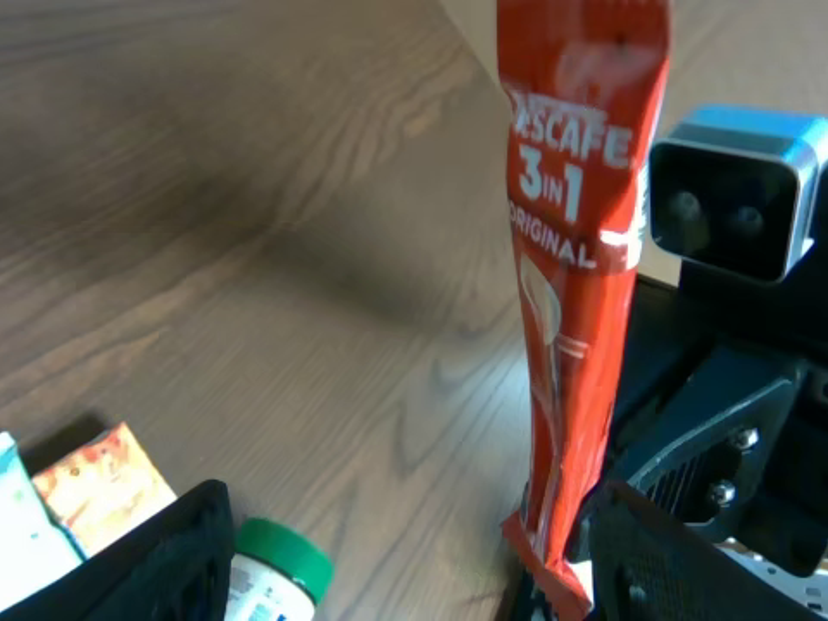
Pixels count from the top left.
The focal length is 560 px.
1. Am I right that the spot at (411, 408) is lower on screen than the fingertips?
No
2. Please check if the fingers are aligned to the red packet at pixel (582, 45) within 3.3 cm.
No
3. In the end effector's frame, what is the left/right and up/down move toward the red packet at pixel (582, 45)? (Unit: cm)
2.5 to the right, then 7.1 up
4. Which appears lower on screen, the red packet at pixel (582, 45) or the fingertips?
The fingertips
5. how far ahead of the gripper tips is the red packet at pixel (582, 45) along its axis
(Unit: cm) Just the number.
1.6
